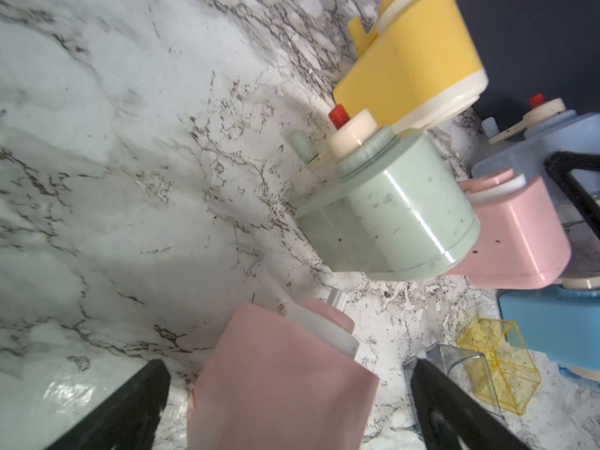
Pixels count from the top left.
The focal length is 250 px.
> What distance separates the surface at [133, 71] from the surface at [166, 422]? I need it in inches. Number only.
7.1
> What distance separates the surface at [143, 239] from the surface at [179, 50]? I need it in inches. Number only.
4.3
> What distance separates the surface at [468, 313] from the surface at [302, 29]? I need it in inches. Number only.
10.7
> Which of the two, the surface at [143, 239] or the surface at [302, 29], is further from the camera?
surface at [302, 29]
